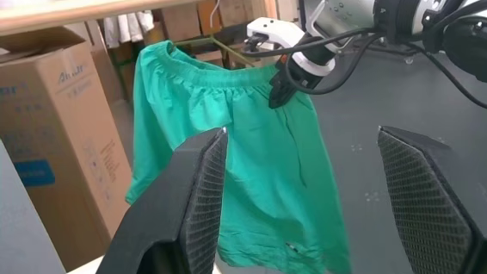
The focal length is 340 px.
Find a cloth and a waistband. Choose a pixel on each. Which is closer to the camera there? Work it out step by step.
Cloth: pixel (281, 223), depth: about 54.7 cm
Waistband: pixel (200, 72), depth: about 49.7 cm
Depths: 49.7 < 54.7
Closer to the camera: waistband
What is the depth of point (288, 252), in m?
0.564
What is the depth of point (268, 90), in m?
0.483
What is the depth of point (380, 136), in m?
0.105
